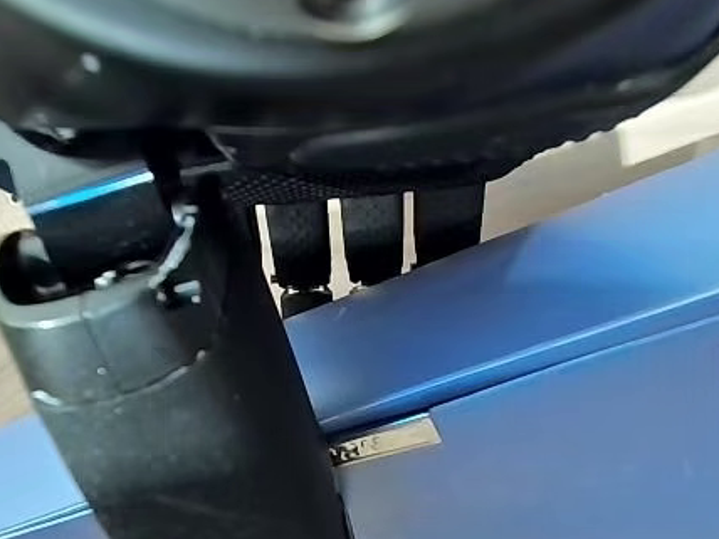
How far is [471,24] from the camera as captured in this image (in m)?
0.048

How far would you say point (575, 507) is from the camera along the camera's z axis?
0.314 ft

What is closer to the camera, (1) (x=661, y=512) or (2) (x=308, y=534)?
(2) (x=308, y=534)

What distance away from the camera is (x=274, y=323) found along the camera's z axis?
0.062 m

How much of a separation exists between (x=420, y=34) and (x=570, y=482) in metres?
0.079

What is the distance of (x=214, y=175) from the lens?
61 millimetres

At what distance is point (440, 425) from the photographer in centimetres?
7.9

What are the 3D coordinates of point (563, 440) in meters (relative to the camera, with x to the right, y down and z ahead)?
(0.033, 0.028, 0.082)

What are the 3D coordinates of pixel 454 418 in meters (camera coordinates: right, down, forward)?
(0.015, 0.023, 0.078)

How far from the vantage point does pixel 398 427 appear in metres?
0.079

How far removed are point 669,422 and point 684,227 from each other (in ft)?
0.096

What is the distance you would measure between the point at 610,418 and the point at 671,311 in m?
0.019

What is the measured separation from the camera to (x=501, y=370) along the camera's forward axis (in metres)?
0.074

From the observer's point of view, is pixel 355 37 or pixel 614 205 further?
pixel 614 205

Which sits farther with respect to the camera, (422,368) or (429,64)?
(422,368)

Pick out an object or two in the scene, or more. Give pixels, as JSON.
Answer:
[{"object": "blue folder", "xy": [580, 470]}]

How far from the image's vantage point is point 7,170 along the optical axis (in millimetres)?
54

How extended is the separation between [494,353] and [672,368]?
0.024 m
